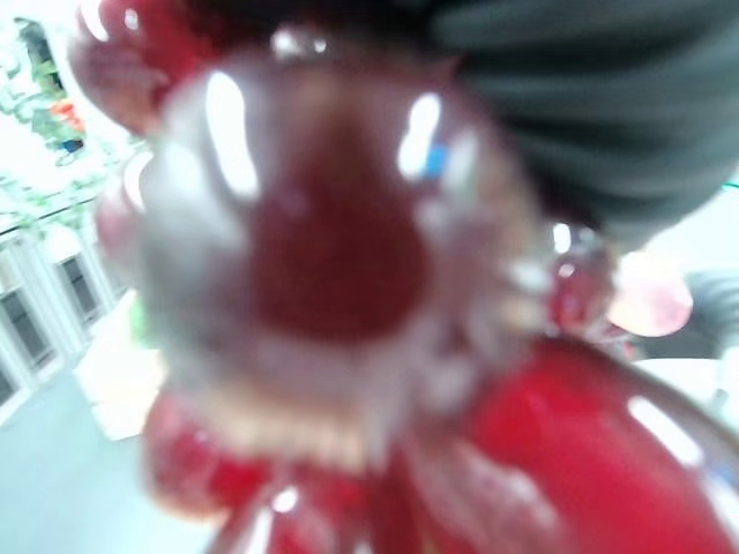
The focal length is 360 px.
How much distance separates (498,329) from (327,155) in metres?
0.04

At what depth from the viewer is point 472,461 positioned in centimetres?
5.5

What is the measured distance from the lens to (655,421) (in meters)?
0.05

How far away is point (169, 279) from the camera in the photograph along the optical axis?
57 mm

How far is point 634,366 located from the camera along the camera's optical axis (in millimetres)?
63

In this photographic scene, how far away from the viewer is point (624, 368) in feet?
0.20

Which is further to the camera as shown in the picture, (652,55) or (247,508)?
(247,508)

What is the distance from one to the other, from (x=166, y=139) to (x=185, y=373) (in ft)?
0.12

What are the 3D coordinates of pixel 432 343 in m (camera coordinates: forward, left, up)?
(0.057, -0.009, -0.007)

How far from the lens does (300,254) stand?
5.2 cm

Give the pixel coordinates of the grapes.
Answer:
(348,345)

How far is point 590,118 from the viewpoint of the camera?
50 millimetres

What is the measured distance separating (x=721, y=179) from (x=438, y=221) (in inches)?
1.71

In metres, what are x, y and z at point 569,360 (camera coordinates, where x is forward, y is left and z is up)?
(0.062, -0.033, -0.011)

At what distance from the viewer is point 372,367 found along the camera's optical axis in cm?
5.6

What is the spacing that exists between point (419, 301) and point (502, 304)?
0.01 metres
